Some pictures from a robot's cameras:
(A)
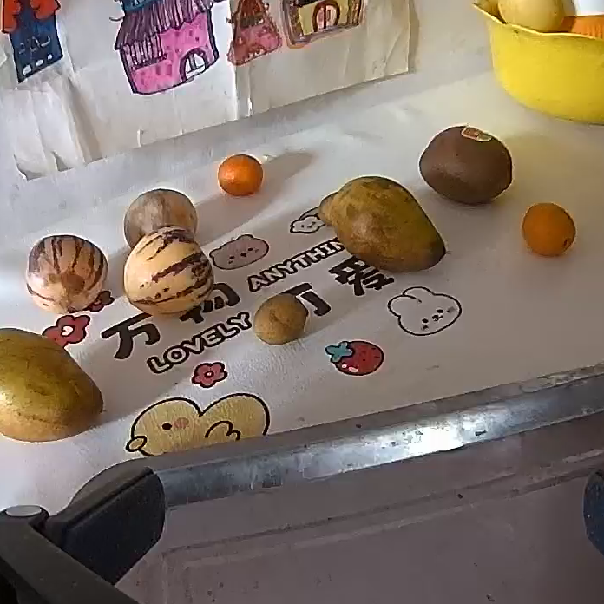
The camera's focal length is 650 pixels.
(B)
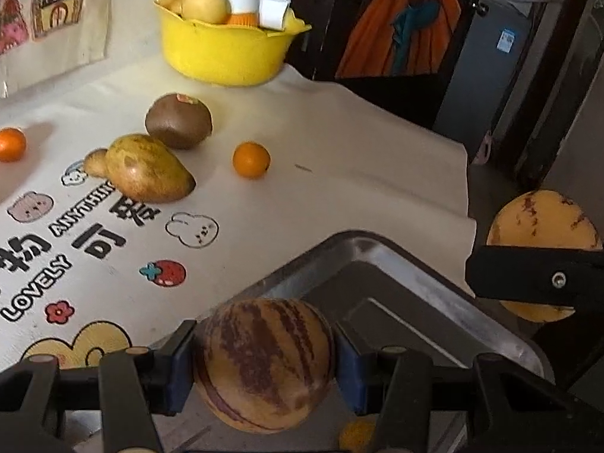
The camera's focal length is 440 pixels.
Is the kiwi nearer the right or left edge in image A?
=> right
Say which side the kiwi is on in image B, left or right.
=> left
